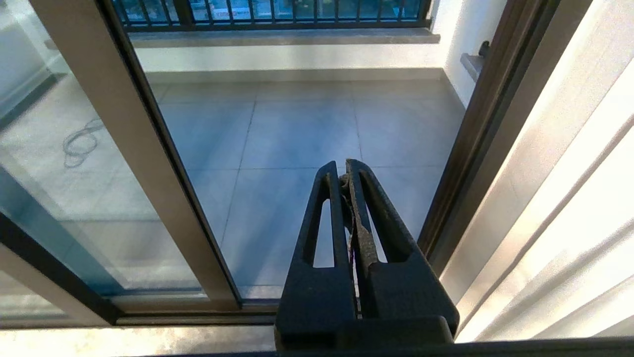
Q1. What's the distance from my viewpoint to the spot at (158, 309)? No need to be exact. Spell it out.
A1. One thousand one hundred thirty-five millimetres

Q2. How far do you reckon the spot at (205, 339) is from the spot at (237, 315)? No need to be exact. Spell it out.
A2. One hundred twenty-eight millimetres

Q3. How far are the spot at (158, 309) and the spot at (61, 337) from each other? No need to be exact. Spell it out.
A3. Three hundred thirty-six millimetres

Q4. What distance separates the spot at (190, 329) from the spot at (239, 315)? No need to be exact. Spell it out.
A4. One hundred seventy-eight millimetres

